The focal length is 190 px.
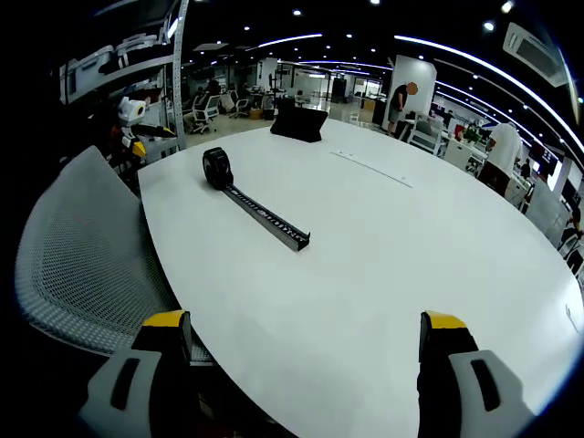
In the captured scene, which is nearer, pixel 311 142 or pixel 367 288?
pixel 367 288

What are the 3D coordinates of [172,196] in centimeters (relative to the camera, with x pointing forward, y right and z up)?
(38.9, -30.0, 6.6)

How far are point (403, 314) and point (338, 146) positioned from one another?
64.6 centimetres

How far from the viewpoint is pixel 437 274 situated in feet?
0.873

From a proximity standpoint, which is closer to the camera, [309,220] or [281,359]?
[281,359]

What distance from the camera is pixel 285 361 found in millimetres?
170

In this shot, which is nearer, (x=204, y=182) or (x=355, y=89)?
(x=204, y=182)

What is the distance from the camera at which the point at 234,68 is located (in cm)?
440.1

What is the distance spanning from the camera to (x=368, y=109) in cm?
477.0

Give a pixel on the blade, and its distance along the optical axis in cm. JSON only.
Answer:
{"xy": [269, 214], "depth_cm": 33.8}

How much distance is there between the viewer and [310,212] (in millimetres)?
369

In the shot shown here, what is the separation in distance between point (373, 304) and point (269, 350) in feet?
0.475

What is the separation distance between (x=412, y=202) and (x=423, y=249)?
17.4 cm

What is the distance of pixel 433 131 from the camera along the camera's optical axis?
1.959 metres

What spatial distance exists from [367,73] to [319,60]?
159.9cm

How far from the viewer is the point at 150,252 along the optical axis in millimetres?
275

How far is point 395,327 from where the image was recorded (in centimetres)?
20.2

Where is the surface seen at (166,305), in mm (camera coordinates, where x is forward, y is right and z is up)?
(207, -185, -113)

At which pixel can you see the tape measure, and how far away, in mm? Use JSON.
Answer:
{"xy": [216, 166], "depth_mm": 383}

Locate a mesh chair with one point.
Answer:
(81,247)
